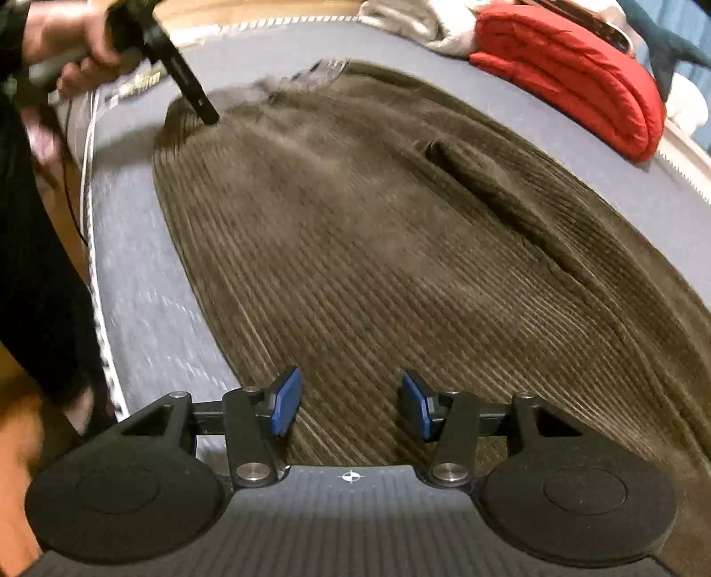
**Which is the more distant of the spot at pixel (577, 55) and the spot at pixel (402, 202)?**
the spot at pixel (577, 55)

**what is distance of the bed near (142, 302) to the camera
No need to be exact. Don't use digits.**
eight inches

**Length of the straight line joining the folded red blanket near (577, 80) and the spot at pixel (419, 228)? No need to be exact. Don't use digits.**
thirty inches

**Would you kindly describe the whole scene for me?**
A large, brownish ribbed piece of cloth lies across a grey padded surface with pale piping, and a black gripper with blue fingertips is in the foreground. Someone in dark clothing stands at the left, holding a black device near the cloth's far corner. A folded red item and some pale, bunched fabric sit towards the back, with something blue at the upper right.

**For the log: distance between the bed near (142, 302) and the pants near (378, 248)? No need to be exact. Don't use digits.**
seven inches

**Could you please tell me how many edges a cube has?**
Twelve edges

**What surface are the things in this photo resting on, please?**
A grey mattress-like surface

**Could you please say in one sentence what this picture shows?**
A gripper with blue-tipped fingers is held over a brownish, ribbed piece of fabric spread on a grey padded surface, with a person's hand holding a black device at the upper left.

